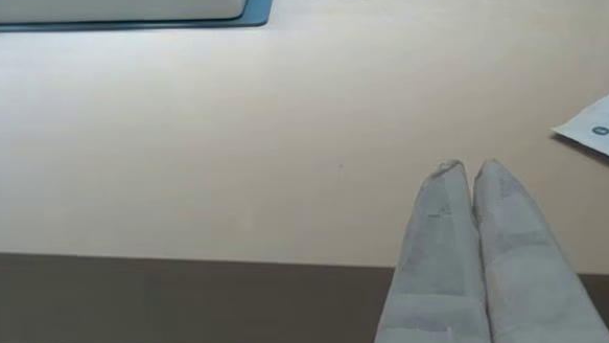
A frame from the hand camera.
Seen from the camera, the beige desk near 213,153 lies at a depth of 50.8cm.
Seen from the camera, the surface at 598,220 lies at a depth of 41.4cm.
Seen from the camera, the surface at 74,279 lies at a depth of 45.0cm.
Seen from the camera, the surface at 57,278 lies at a depth of 45.3cm.
